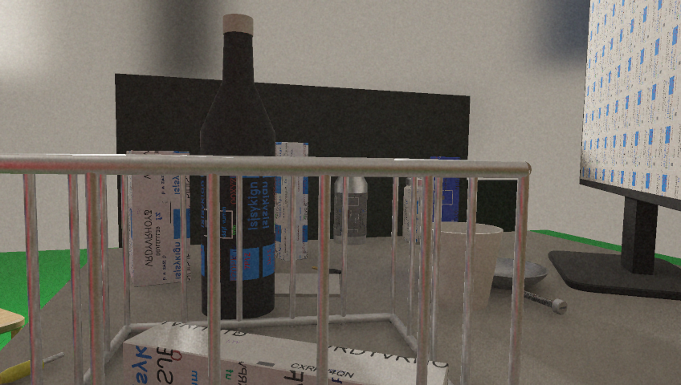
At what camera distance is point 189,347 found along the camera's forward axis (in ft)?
0.97

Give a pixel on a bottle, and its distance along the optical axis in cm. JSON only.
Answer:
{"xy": [353, 210], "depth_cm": 83.7}

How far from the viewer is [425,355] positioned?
22.1 cm

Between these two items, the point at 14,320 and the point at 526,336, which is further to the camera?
the point at 14,320

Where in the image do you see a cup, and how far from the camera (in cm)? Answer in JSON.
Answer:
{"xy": [456, 264], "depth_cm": 48.0}

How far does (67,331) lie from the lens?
0.42m

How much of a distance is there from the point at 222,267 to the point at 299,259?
0.28 meters

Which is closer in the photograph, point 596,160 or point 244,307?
point 244,307

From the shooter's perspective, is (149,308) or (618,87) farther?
(618,87)

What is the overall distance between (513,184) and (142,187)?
1945mm

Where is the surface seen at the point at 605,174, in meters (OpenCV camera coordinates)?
(0.426, -0.029, 0.735)

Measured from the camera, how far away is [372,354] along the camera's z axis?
290 mm

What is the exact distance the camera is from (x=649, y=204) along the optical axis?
2.002 ft

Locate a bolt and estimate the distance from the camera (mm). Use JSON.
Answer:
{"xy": [555, 305], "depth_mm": 481}

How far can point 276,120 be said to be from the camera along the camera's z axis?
1121 mm

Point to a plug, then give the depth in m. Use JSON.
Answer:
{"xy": [23, 369], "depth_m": 0.327}

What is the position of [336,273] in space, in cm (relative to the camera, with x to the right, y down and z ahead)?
(-0.5, 11.1, 62.8)

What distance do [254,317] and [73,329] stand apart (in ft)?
0.61

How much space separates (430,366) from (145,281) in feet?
1.34

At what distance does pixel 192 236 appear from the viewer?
1083mm

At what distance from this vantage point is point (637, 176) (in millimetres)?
586
